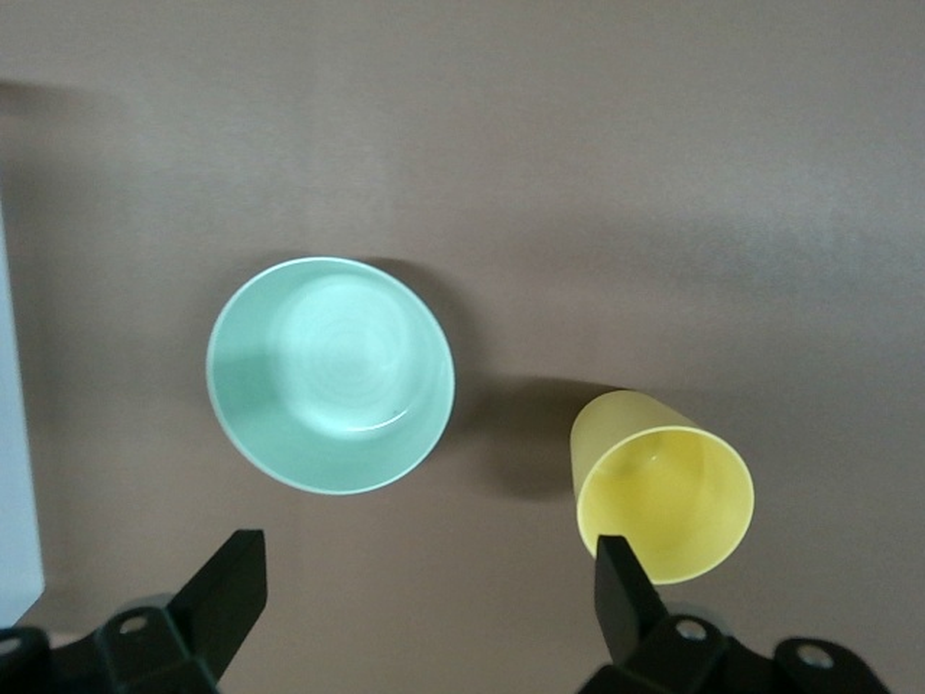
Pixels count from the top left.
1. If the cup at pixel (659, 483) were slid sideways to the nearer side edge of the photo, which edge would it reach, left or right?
right
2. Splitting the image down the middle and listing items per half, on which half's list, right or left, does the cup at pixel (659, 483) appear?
right
